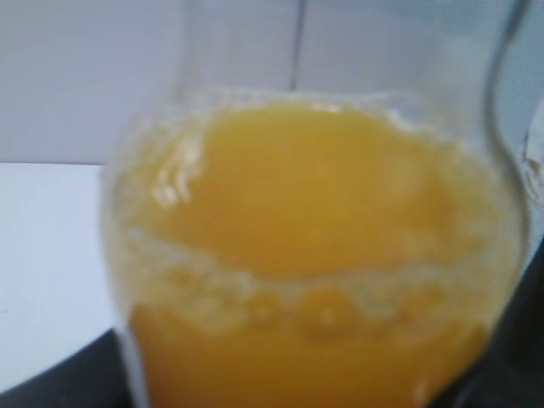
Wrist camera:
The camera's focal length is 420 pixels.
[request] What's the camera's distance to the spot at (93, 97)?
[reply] approximately 26 cm
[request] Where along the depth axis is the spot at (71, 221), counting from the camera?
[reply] approximately 24 cm
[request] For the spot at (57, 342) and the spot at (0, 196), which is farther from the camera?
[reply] the spot at (0, 196)
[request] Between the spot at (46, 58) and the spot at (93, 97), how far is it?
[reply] approximately 3 cm
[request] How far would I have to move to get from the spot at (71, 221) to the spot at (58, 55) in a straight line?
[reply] approximately 10 cm
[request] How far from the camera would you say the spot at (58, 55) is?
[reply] approximately 24 cm
